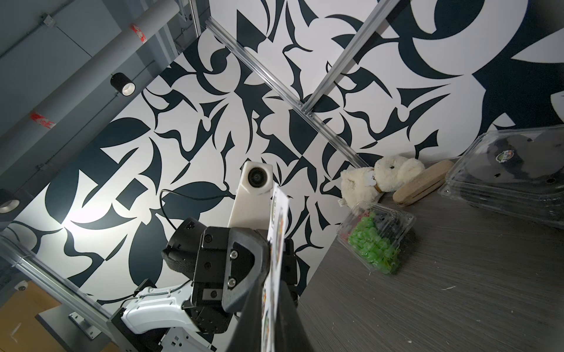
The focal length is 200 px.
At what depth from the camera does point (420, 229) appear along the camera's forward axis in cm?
48.4

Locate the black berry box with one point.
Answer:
(513,176)

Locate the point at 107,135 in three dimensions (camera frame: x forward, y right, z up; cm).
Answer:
(70.5, -58.9, 14.2)

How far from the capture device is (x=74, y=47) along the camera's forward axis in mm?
2097

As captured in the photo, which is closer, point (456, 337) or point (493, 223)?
point (456, 337)

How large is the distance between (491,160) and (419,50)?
0.260m

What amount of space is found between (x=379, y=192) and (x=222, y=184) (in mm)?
574

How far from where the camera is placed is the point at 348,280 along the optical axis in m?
0.575

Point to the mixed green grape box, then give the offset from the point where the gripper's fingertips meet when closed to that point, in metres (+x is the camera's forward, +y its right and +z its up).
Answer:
(376, 241), offset (0.380, 0.253, -0.092)

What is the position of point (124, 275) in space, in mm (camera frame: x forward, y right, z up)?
(680, -507, -314)

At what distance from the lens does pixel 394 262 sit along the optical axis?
457 mm

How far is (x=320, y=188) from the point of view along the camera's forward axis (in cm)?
85.5

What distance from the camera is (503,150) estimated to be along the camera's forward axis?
1.152 ft

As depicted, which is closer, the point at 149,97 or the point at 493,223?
the point at 493,223

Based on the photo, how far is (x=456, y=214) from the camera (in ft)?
1.426

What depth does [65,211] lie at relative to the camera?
662 millimetres

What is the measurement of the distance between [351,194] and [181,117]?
69.6 centimetres

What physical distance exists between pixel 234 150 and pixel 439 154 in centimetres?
69.3
